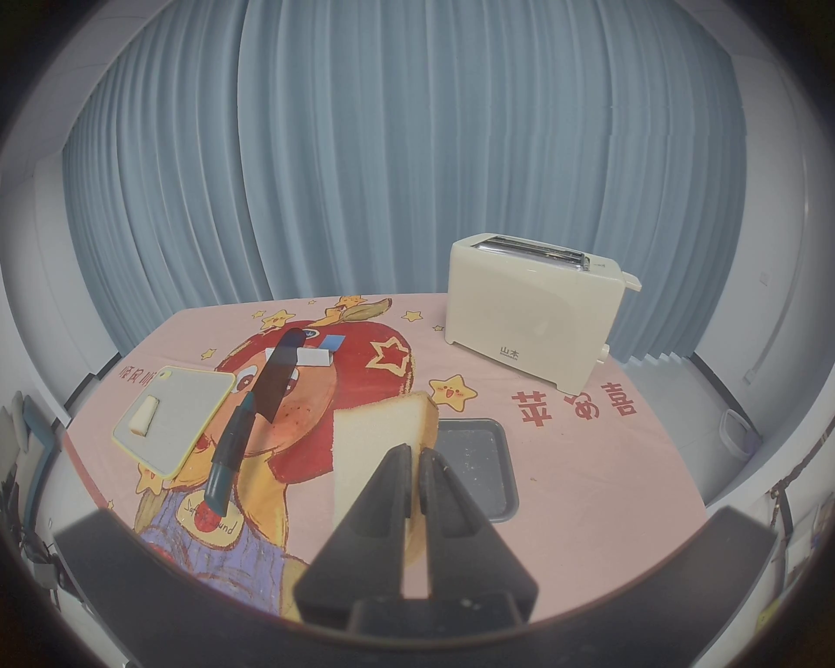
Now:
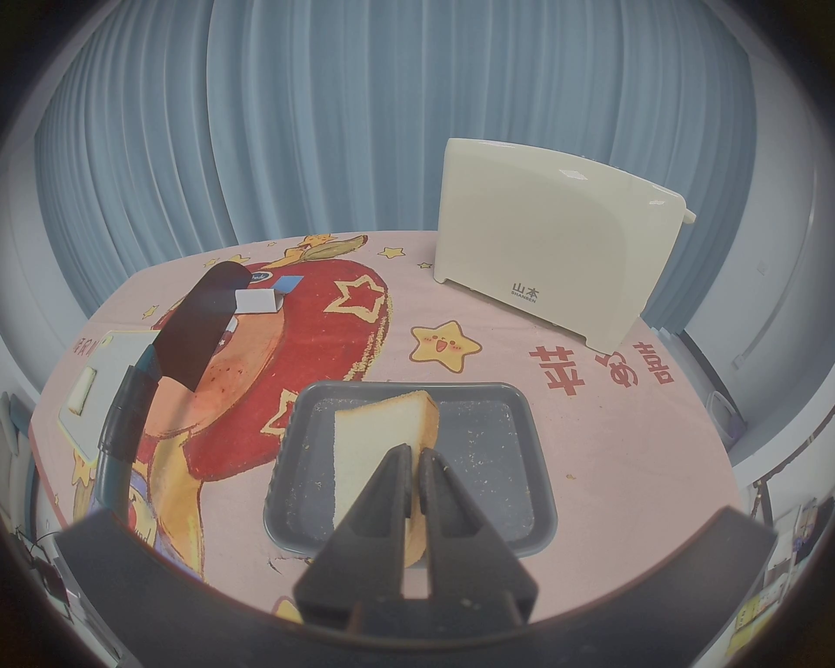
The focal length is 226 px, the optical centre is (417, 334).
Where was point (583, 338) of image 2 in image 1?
[554, 384]
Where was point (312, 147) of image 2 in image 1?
[338, 207]
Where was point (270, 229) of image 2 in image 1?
[299, 275]
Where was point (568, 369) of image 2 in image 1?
[539, 408]
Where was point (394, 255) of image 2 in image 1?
[414, 318]
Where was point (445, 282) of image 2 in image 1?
[453, 343]
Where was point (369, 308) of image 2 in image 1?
[399, 365]
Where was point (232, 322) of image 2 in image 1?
[294, 372]
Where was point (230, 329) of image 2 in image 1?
[293, 377]
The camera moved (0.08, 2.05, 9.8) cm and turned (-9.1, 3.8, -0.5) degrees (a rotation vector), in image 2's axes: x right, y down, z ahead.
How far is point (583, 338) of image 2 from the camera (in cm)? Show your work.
Match in image 1: (554, 384)
Lens distortion: too large to triangulate
Depth ≈ 20.4 cm
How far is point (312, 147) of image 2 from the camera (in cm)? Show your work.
Match in image 1: (338, 207)
Lens distortion: too large to triangulate
Depth ≈ 62.9 cm
